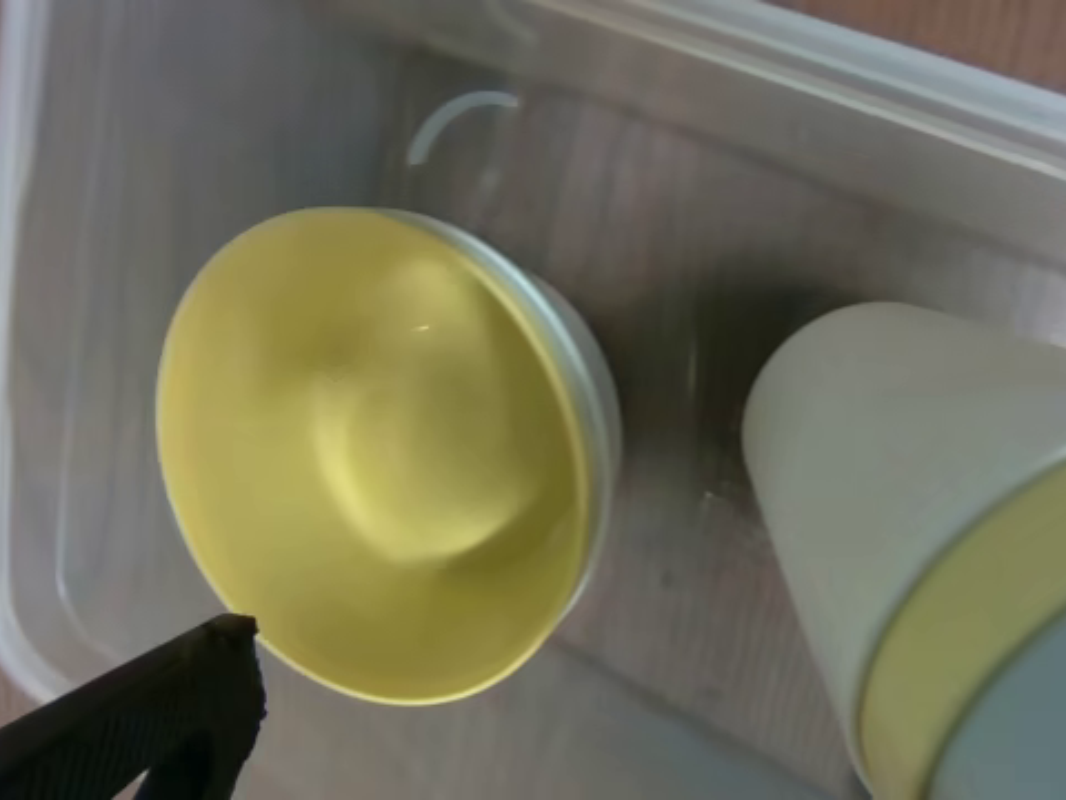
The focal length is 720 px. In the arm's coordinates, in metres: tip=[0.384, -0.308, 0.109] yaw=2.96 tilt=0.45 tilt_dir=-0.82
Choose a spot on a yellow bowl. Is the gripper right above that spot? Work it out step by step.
Yellow bowl: at (383, 452)
Going straight down, the gripper lands at: (739, 450)
Gap right in the picture ≈ -0.106 m
Gap up in the picture ≈ -0.008 m
Picture right, in the arm's axes = (cos(yaw), sin(yaw)) = (cos(2.96), sin(2.96)) = (-0.984, 0.181)
Picture up, in the arm's axes = (-sin(yaw), cos(yaw)) = (-0.181, -0.984)
Move = gap right × picture right + gap up × picture up = -0.106 × (-0.984, 0.181) + (-0.008) × (-0.181, -0.984) = (0.106, -0.011) m
Goal = tip + move = (0.384, -0.308) + (0.106, -0.011) = (0.490, -0.319) m
Length of the move = √(0.106² + (-0.011)²) = 0.107 m
Lined up (within 0.02 m)? 0.107 ≥ 0.02, so no
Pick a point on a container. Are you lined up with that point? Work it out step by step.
Container: at (729, 163)
Going straight down, the gripper lands at: (739, 450)
Gap right in the picture ≈ -0.006 m
Gap up in the picture ≈ 0.076 m
Picture right, in the arm's axes = (cos(yaw), sin(yaw)) = (cos(2.96), sin(2.96)) = (-0.984, 0.181)
Picture up, in the arm's axes = (-sin(yaw), cos(yaw)) = (-0.181, -0.984)
Move = gap right × picture right + gap up × picture up = -0.006 × (-0.984, 0.181) + 0.076 × (-0.181, -0.984) = (-0.008, -0.076) m
Goal = tip + move = (0.384, -0.308) + (-0.008, -0.076) = (0.376, -0.384) m
Length of the move = √((-0.008)² + (-0.076)²) = 0.076 m
Lined up (within 0.02 m)? 0.076 ≥ 0.02, so no
